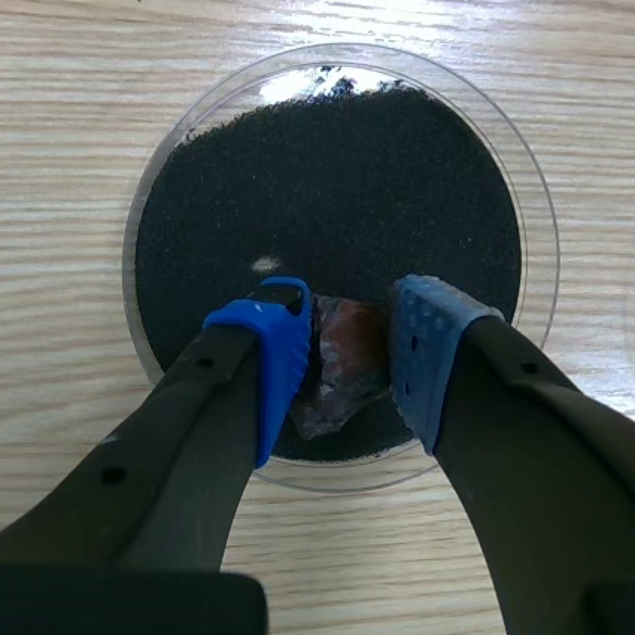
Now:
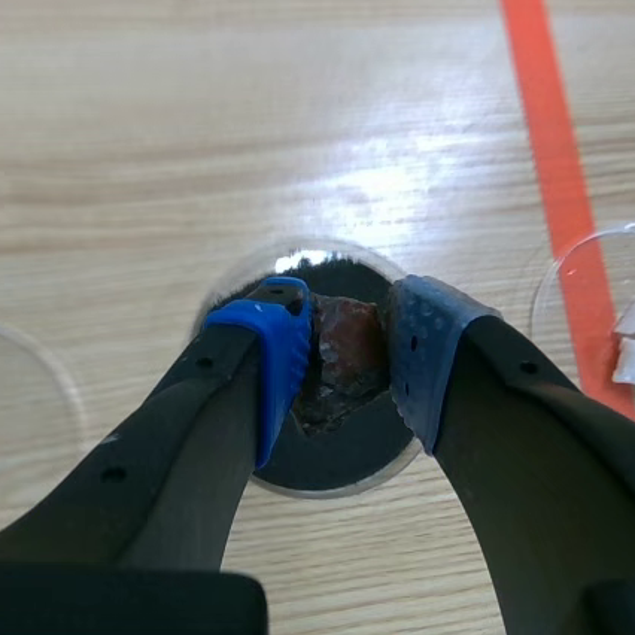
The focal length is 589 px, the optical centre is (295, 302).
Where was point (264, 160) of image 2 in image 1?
out of view
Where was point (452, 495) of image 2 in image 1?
hidden
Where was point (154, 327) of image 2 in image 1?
[60, 179]
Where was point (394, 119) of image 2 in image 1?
out of view
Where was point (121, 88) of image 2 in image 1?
out of view
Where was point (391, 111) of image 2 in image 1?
out of view
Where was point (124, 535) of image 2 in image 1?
on the gripper
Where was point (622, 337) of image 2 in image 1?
out of view
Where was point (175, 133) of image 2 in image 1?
out of view
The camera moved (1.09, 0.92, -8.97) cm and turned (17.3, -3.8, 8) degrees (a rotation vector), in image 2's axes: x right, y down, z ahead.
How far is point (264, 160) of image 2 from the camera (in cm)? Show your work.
In image 1: out of view, so can't triangulate
Depth ≈ 23.2 cm
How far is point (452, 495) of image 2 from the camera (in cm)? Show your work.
In image 1: hidden, so can't triangulate
Depth ≈ 21.1 cm
